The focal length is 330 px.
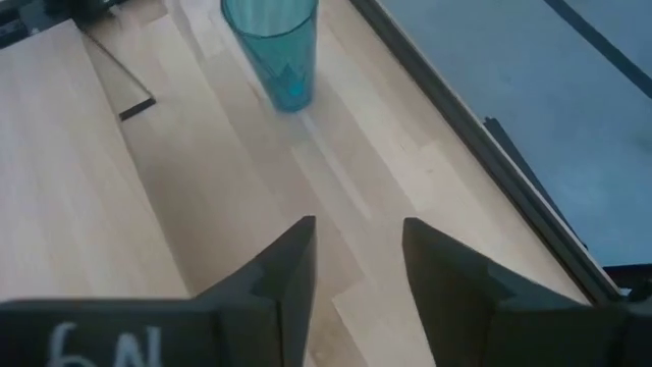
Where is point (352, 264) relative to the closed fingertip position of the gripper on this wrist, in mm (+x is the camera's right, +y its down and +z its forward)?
(23, 74, 273)

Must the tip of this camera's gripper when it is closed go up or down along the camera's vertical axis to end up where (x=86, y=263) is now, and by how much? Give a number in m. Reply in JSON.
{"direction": "down", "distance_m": 0.040}

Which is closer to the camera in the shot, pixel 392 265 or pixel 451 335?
pixel 451 335

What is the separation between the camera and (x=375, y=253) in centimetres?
38.5

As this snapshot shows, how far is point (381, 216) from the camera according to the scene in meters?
0.398

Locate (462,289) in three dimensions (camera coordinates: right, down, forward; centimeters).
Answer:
(3.0, 2.3, 7.1)

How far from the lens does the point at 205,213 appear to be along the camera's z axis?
0.406 m

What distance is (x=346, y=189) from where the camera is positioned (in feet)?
1.347

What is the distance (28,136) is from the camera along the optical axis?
0.896 feet

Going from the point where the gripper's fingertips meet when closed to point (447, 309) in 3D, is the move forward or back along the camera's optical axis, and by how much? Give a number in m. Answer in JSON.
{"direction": "back", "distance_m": 0.032}

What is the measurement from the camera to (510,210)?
394 millimetres

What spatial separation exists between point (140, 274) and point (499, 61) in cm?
163.6

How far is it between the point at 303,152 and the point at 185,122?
166 mm

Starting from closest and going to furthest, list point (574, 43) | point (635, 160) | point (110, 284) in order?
point (110, 284), point (635, 160), point (574, 43)

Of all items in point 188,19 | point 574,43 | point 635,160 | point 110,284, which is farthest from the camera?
point 574,43

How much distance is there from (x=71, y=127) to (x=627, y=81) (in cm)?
191.0

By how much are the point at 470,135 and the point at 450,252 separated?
37.5cm

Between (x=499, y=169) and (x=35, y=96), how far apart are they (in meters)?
0.481

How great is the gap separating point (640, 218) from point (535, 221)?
124.8cm

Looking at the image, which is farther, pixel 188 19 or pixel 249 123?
pixel 188 19

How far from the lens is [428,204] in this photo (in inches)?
15.78

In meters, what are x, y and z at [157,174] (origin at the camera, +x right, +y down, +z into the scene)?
(-0.214, -0.012, 0.423)

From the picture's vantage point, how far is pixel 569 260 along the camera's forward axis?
0.363 meters

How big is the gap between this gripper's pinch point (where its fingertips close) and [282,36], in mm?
246

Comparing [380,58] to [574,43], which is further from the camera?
[574,43]

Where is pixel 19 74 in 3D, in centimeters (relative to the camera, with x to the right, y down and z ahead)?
(-27.0, -9.7, 29.0)

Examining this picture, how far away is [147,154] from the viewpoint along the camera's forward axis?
0.432 metres
